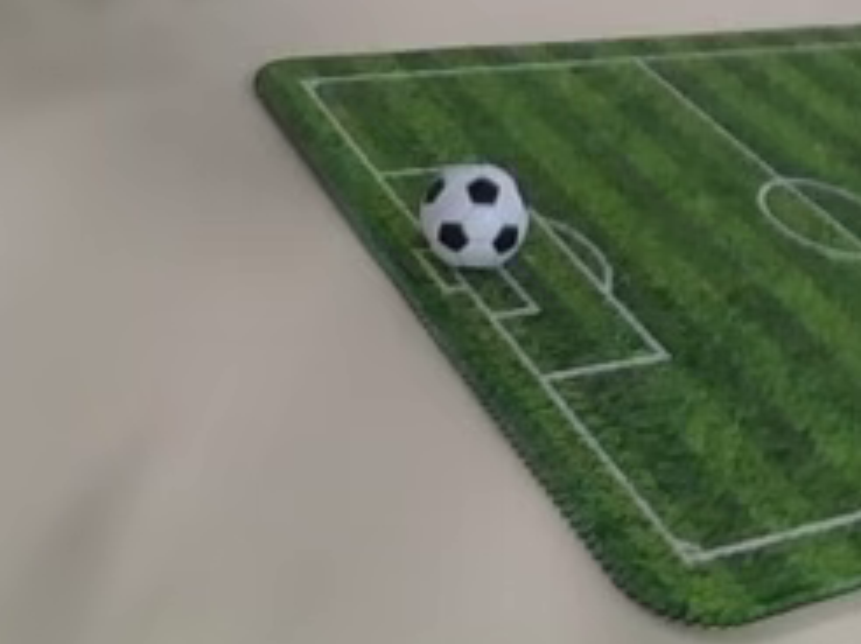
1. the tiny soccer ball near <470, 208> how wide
approx. 2.2 cm
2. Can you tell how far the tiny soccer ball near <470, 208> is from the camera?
approx. 28.8 cm
